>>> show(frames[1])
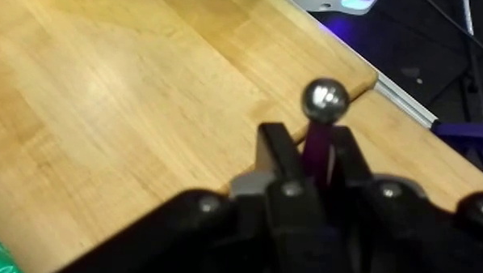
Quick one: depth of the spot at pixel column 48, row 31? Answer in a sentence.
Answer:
The distance from the camera to the spot at pixel column 48, row 31 is 51 cm.
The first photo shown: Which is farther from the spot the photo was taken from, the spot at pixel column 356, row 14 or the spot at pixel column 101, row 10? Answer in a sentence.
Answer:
Between the spot at pixel column 356, row 14 and the spot at pixel column 101, row 10, the one lying at greater depth is the spot at pixel column 356, row 14.
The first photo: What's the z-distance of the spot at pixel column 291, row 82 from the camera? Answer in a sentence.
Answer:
The spot at pixel column 291, row 82 lies at roughly 51 cm from the camera.
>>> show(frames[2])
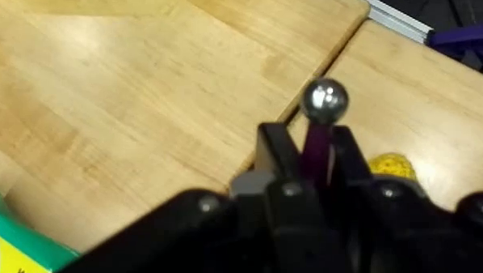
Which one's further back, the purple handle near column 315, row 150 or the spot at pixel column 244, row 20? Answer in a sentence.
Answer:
Between the purple handle near column 315, row 150 and the spot at pixel column 244, row 20, the greater distance from the camera belongs to the spot at pixel column 244, row 20.
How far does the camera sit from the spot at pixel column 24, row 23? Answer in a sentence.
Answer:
The spot at pixel column 24, row 23 sits 53 cm from the camera.
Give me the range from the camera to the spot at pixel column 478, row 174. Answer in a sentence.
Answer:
The estimated depth of the spot at pixel column 478, row 174 from the camera is 47 cm.
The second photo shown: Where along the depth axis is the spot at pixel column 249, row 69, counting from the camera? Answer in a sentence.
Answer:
The distance from the camera to the spot at pixel column 249, row 69 is 51 cm.
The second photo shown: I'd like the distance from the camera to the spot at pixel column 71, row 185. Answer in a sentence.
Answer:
The distance between the camera and the spot at pixel column 71, row 185 comes out to 47 cm.
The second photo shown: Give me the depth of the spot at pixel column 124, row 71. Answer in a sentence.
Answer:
The distance between the lens and the spot at pixel column 124, row 71 is 51 cm.
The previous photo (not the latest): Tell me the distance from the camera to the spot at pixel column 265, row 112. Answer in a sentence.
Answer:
The estimated depth of the spot at pixel column 265, row 112 from the camera is 49 cm.
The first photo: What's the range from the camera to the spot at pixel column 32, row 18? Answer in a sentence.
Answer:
The spot at pixel column 32, row 18 sits 51 cm from the camera.
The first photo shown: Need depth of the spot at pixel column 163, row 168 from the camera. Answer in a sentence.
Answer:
The spot at pixel column 163, row 168 lies at roughly 45 cm from the camera.
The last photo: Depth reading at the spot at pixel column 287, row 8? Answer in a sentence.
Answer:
The spot at pixel column 287, row 8 appears at a camera distance of 54 cm.
